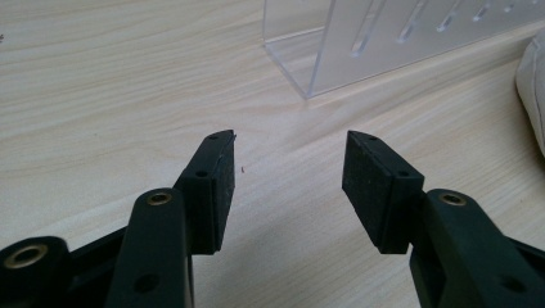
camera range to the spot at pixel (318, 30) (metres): 0.233
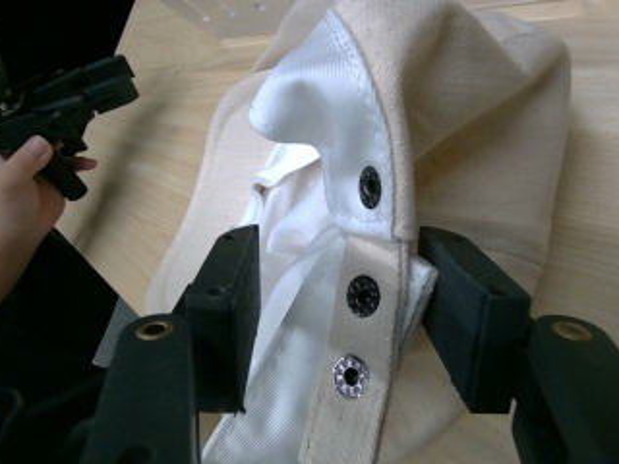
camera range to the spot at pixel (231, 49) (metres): 0.360
